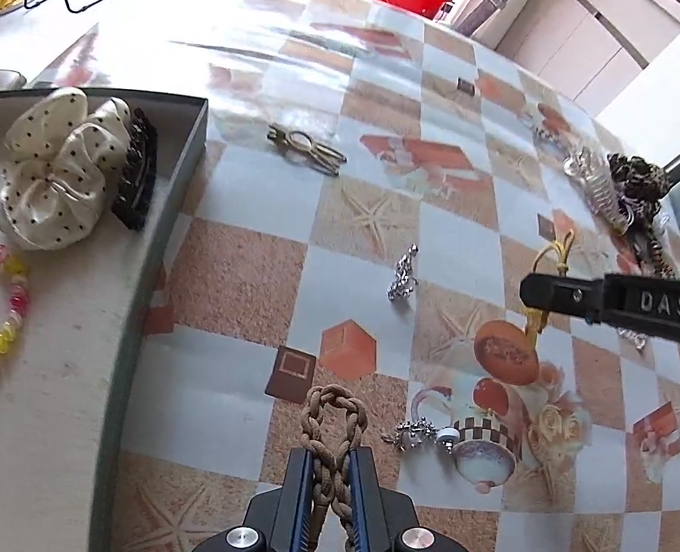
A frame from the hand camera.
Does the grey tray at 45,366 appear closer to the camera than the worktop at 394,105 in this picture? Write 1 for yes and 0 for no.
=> 1
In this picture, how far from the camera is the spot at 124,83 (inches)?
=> Approx. 10.0 in.
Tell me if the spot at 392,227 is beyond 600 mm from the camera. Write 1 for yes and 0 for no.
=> 0
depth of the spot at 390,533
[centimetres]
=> Approx. 7.2 cm.
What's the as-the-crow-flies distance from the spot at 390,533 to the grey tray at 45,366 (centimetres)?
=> Approx. 16.7 cm.
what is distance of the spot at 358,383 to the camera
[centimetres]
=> Approx. 19.4 cm.
